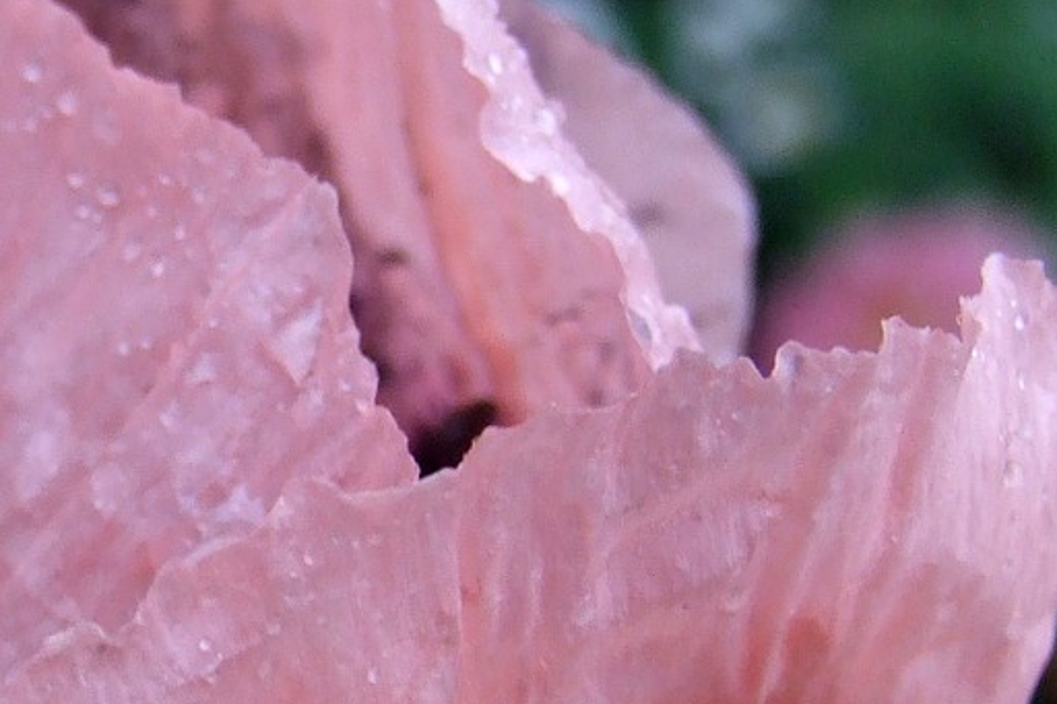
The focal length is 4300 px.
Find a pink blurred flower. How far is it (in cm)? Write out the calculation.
Position in the image: (888, 277)
Edges: (756, 329), (1025, 221)
Apparent size = √((1025 - 756)² + (329 - 221)²) = 290 px
Actual size ≈ 5.0 cm
Distance = focal length · actual size / apparent size = 4300 · 5.0 / 290 = 74.1 cm
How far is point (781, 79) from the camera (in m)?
0.999
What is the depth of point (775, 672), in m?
0.350
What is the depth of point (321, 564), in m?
0.340
